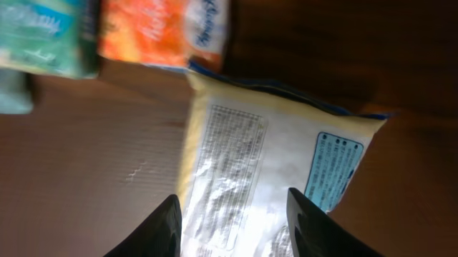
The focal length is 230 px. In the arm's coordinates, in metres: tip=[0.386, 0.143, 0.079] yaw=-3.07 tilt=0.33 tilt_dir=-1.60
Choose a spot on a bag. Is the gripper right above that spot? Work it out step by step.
Bag: at (269, 145)
Spot straight below the gripper: (224, 178)
Gap right in the image ≈ 0.026 m
Gap up in the image ≈ 0.020 m
Image right, in the arm's axes = (cos(yaw), sin(yaw)) = (cos(-3.07), sin(-3.07)) = (-0.997, -0.072)
Image up, in the arm's axes = (-sin(yaw), cos(yaw)) = (0.072, -0.997)
Move = gap right * image right + gap up * image up = 0.026 * (-0.997, -0.072) + 0.020 * (0.072, -0.997) = (-0.024, -0.022) m
Goal = tip + move = (0.386, 0.143) + (-0.024, -0.022) = (0.362, 0.121) m
Distance to move = sqrt((-0.024)^2 + (-0.022)^2) = 0.033 m
Lined up (within 0.02 m)? 0.033 >= 0.02, so no
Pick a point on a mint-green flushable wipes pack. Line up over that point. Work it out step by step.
Mint-green flushable wipes pack: at (48, 27)
Spot straight below the gripper: (224, 178)
Gap right in the image ≈ -0.103 m
Gap up in the image ≈ 0.088 m
Image right, in the arm's axes = (cos(yaw), sin(yaw)) = (cos(-3.07), sin(-3.07)) = (-0.997, -0.072)
Image up, in the arm's axes = (-sin(yaw), cos(yaw)) = (0.072, -0.997)
Move = gap right * image right + gap up * image up = -0.103 * (-0.997, -0.072) + 0.088 * (0.072, -0.997) = (0.109, -0.080) m
Goal = tip + move = (0.386, 0.143) + (0.109, -0.080) = (0.495, 0.063) m
Distance to move = sqrt(0.109^2 + (-0.080)^2) = 0.135 m
Lined up to begin with (within 0.02 m)? 0.135 >= 0.02, so no
